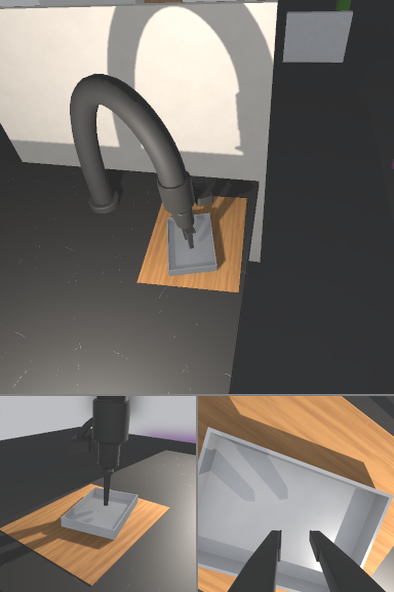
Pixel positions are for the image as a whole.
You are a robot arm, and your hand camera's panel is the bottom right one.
Prompt: How far from the camera would you say the tray near (267, 502) is in centimeters? Just the number.
Response: 14.4

Prompt: How much distance separates the camera from the spot at (214, 501) in centimeters? Just the number.
Response: 13.7

Prompt: Tell me which of the spot at (253, 461) and the spot at (381, 551) is more distant from the lens.
Response: spot at (381, 551)

Prompt: Guess how far the spot at (310, 551) is from the lens. [centimeters] Just the number.
Response: 15.5

Prompt: Compute the depth of the spot at (361, 587) in camera coordinates. [centimeters] Just the number.
Response: 6.3

Prompt: What is the depth value of the spot at (247, 523) in centimeters? Just the number.
Response: 14.4

Prompt: How far away does the spot at (273, 475) sit from the point where this was shot in centimeters? Just the number.
Response: 14.1

